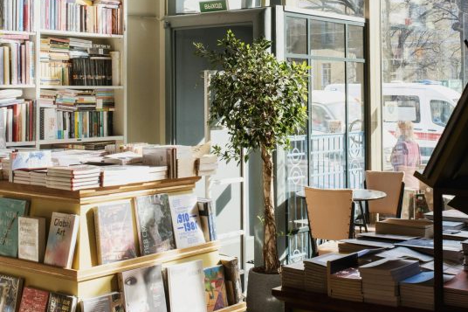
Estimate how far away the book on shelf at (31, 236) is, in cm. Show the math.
Opposite edges: (31, 217), (31, 261)
Real size: about 22.4 cm
Size in the image = 261 - 217 = 44 px
Focal length: about 710 px
Distance = focal length * real size / size in the image = 710 * 22.4 / 44 = 361.5 cm
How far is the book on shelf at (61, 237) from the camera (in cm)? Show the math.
Opposite edges: (66, 213), (57, 267)
Real size: about 26.6 cm
Size in the image = sqrt((66 - 57)^2 + (267 - 213)^2) = 55 px
Distance = focal length * real size / size in the image = 710 * 26.6 / 55 = 343.4 cm
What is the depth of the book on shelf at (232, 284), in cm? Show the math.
Opposite edges: (226, 256), (236, 303)
Real size: about 27.4 cm
Size in the image = sqrt((236 - 226)^2 + (303 - 256)^2) = 48 px
Distance = focal length * real size / size in the image = 710 * 27.4 / 48 = 405.3 cm
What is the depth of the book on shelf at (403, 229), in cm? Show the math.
Opposite edges: (374, 226), (432, 228)
Real size: about 24.3 cm
Size in the image = sqrt((432 - 374)^2 + (228 - 226)^2) = 58 px
Distance = focal length * real size / size in the image = 710 * 24.3 / 58 = 297.5 cm
